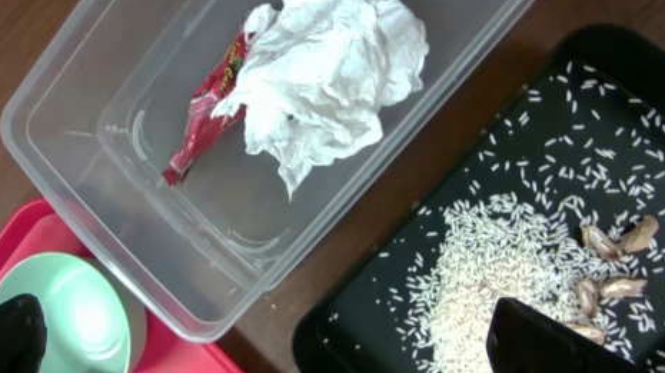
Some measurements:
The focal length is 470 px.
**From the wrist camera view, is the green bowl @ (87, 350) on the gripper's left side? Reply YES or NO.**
YES.

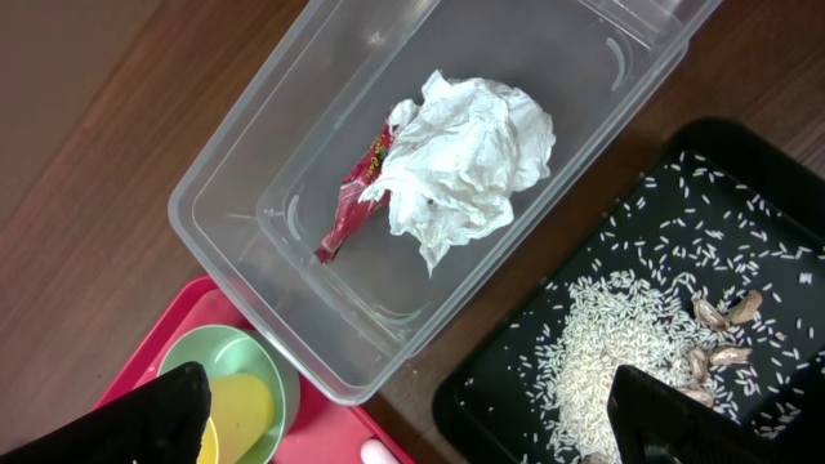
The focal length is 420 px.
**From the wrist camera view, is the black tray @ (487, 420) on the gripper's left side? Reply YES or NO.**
NO.

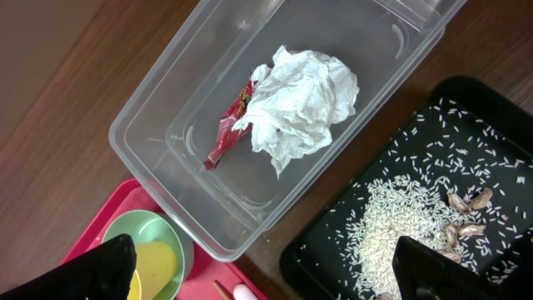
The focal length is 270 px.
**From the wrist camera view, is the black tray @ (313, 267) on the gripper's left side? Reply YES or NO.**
NO.

